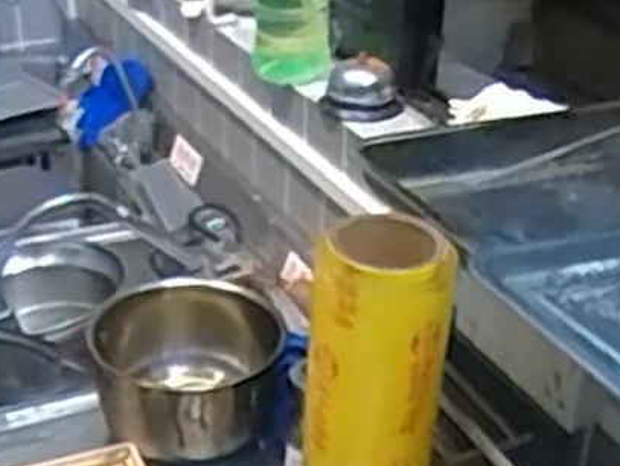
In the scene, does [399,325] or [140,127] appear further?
[140,127]

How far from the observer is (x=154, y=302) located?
1092 millimetres

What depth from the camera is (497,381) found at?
0.98 meters

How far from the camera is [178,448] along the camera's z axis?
1.03 metres

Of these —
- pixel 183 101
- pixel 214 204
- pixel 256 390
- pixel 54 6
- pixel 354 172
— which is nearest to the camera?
pixel 256 390

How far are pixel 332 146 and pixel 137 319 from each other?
32.4 cm

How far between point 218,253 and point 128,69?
0.52 m

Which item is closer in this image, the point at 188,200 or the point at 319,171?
the point at 319,171

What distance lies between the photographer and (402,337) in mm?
815

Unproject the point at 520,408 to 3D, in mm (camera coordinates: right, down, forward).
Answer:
(181, 152, 970)

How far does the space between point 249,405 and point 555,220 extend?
0.33m

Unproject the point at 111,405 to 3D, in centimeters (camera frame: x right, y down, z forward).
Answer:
(-18.3, 16.0, 103.9)

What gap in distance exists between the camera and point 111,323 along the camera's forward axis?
42.60 inches

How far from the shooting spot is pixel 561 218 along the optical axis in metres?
1.03

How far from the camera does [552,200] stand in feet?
3.49

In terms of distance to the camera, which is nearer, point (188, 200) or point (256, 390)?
point (256, 390)

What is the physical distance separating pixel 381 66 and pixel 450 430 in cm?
46.3

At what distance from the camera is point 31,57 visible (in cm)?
197.9

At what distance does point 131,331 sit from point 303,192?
358 mm

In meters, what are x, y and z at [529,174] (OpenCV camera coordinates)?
(0.216, -0.058, 1.112)

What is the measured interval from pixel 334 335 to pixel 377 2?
1.930 feet

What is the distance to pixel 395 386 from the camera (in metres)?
0.83

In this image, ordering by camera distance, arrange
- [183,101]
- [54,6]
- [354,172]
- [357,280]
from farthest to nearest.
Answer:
[54,6] → [183,101] → [354,172] → [357,280]
